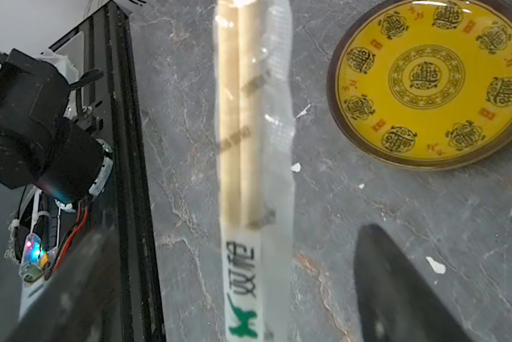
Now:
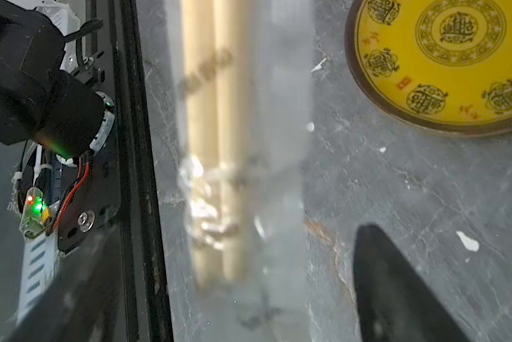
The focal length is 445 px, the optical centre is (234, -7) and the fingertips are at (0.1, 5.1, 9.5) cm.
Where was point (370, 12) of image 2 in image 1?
[349, 62]
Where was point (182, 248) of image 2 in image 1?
[179, 286]
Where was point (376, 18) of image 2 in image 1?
[354, 68]
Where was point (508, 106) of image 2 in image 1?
[467, 143]
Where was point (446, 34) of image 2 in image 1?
[414, 81]
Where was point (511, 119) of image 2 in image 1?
[469, 154]
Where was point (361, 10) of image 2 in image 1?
[341, 60]
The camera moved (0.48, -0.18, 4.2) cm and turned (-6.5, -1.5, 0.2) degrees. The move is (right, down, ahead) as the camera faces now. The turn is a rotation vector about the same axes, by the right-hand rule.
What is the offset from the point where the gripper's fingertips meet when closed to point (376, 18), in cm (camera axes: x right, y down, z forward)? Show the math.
Same point in image 1: (354, 68)
Lens distortion: small, but non-square pixels can throw off triangulation
Depth by eye ≈ 33.6 cm
Right of the camera = (x − centre x) × depth ÷ focal length = (376 − 234) × 33.6 ÷ 445 = 10.7 cm
Down from the camera = (y − centre y) × depth ÷ focal length = (18 − (-7)) × 33.6 ÷ 445 = 1.9 cm
From the fingertips = (right, down, depth) − fingertips = (10.7, 1.9, 33.6) − (0.1, 5.1, 9.5) = (10.6, -3.2, 24.1) cm
Between the fingers? no
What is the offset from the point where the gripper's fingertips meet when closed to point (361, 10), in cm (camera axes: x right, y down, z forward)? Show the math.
Same point in image 1: (341, 60)
Lens distortion: small
Corrected for the turn = (341, 60) rotated by (6.5, 1.5, -0.2) degrees = (352, 9)
Parallax in x = 352 − 361 = -9 px, too small to triangulate
Depth by eye ≈ 34.0 cm
Right of the camera = (x − centre x) × depth ÷ focal length = (361 − 234) × 34.0 ÷ 445 = 9.7 cm
Down from the camera = (y − centre y) × depth ÷ focal length = (10 − (-7)) × 34.0 ÷ 445 = 1.3 cm
From the fingertips = (right, down, depth) − fingertips = (9.7, 1.3, 34.0) − (0.1, 5.1, 9.5) = (9.6, -3.8, 24.5) cm
Between the fingers? no
